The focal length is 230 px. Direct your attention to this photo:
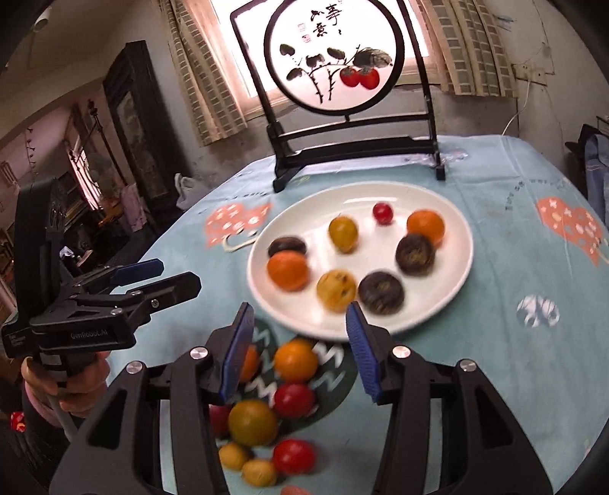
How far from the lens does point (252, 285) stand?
23.5 cm

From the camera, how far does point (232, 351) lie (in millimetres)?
80

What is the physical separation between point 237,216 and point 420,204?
1.085ft

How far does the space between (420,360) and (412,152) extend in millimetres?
447

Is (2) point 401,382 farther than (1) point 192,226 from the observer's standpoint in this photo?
No

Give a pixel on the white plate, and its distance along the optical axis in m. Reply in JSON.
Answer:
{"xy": [463, 263], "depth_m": 0.179}

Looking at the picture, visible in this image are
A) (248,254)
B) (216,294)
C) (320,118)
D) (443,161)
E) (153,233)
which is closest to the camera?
(216,294)

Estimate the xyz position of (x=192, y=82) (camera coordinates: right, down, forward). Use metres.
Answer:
(-0.555, -0.839, 0.868)

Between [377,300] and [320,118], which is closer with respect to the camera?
[377,300]

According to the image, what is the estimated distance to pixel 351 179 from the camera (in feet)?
1.431

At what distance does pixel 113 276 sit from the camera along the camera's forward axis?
16.6 centimetres

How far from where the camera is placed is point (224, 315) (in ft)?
0.856

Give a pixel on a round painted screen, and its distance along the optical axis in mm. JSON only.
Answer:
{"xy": [331, 57], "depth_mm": 335}

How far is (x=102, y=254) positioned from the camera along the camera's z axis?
103.84 inches

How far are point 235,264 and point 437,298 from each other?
0.269 metres

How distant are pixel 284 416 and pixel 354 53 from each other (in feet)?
1.728

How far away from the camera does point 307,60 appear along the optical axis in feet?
1.186

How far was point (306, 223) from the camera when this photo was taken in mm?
340

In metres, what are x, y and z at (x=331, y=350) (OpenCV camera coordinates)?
(0.026, 0.089, 0.190)
